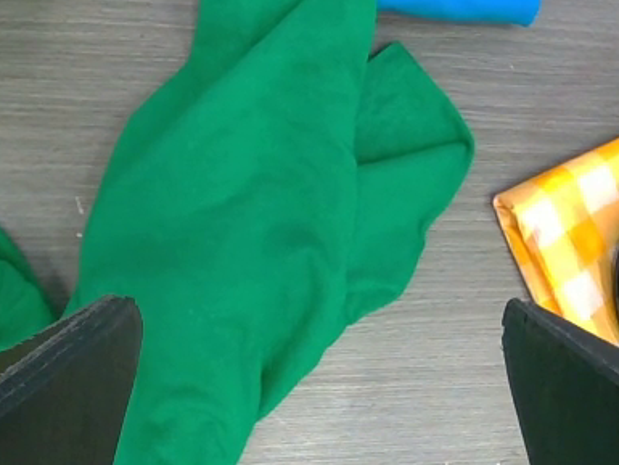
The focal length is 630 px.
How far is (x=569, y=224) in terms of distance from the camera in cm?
39.2

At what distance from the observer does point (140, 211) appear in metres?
0.34

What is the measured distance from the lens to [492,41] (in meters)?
0.42

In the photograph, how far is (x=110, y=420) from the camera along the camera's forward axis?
0.428 ft

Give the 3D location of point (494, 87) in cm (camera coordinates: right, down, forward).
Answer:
(12.5, -9.7, 42.1)

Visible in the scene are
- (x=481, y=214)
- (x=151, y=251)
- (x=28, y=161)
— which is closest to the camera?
(x=151, y=251)

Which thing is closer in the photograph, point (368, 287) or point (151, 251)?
point (151, 251)

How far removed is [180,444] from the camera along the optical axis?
33.4 centimetres

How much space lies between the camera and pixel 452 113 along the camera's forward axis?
402mm

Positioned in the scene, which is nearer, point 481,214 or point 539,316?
point 539,316

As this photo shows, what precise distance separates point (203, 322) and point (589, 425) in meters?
0.25

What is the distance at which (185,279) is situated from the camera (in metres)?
0.33

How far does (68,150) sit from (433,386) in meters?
0.27

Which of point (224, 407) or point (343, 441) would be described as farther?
point (343, 441)

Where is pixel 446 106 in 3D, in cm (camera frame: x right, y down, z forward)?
(8.8, -8.1, 40.3)

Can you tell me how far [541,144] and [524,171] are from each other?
23mm

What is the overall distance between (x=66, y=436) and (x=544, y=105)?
0.39 metres

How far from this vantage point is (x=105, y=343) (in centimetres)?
12.7

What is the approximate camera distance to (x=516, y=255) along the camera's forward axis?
403 millimetres

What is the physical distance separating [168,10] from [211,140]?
10.8cm

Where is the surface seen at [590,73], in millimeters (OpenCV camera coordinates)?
(196, -111, 431)

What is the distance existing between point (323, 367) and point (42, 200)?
0.637 ft

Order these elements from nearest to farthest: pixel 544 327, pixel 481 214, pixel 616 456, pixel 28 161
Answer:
pixel 616 456 → pixel 544 327 → pixel 28 161 → pixel 481 214
